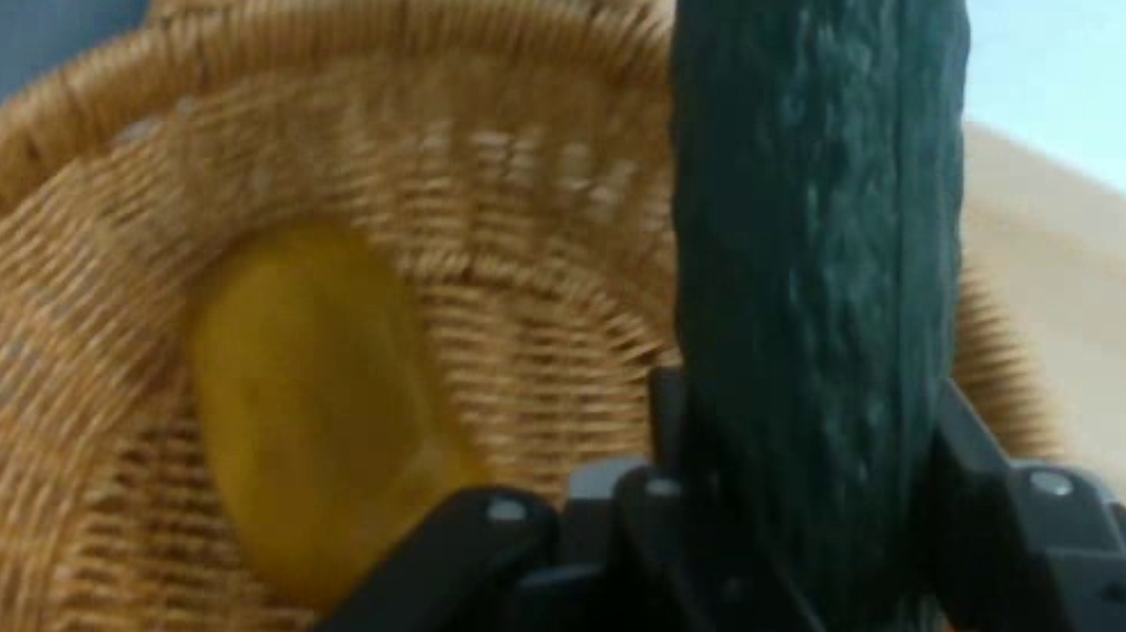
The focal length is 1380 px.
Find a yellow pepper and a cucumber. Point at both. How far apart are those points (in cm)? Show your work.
Yellow pepper: pixel (307, 401), depth ≈ 28.5 cm
Cucumber: pixel (827, 124), depth ≈ 13.9 cm
Difference in the image plane ≈ 9.4 cm
Depth difference = 28.5 - 13.9 = 14.6 cm
Distance = √(difference in the image plane² + depth difference²) = √(9.4² + 14.6²) = 17.4 cm
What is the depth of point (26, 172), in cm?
29.5
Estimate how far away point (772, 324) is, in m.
0.144
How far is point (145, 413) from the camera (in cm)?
33.1
